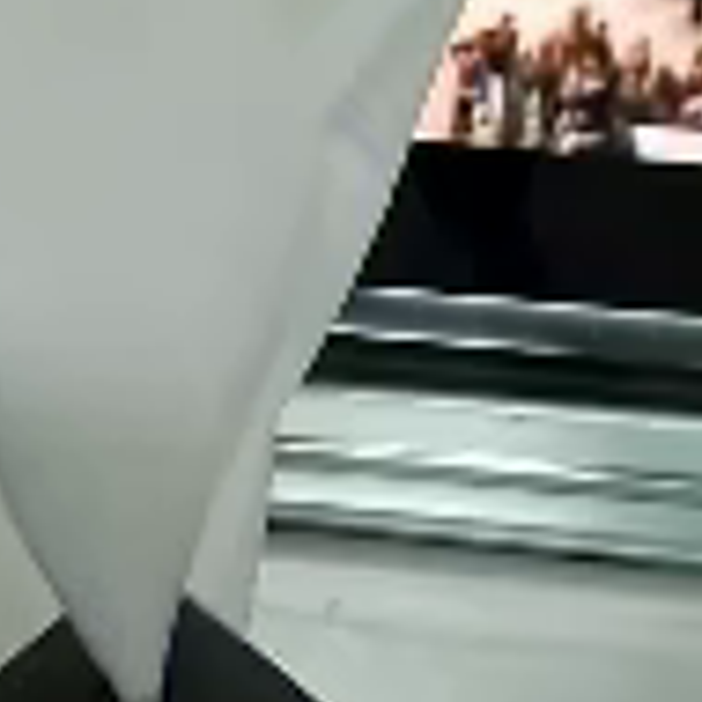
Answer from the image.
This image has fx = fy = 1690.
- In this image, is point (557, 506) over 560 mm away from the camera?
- no
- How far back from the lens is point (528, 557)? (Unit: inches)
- Somewhere near 16.6 in.
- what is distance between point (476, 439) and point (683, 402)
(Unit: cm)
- Estimated: 4.8 cm.
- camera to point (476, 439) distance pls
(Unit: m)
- 0.414 m from the camera.
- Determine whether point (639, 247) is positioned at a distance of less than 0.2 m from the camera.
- no
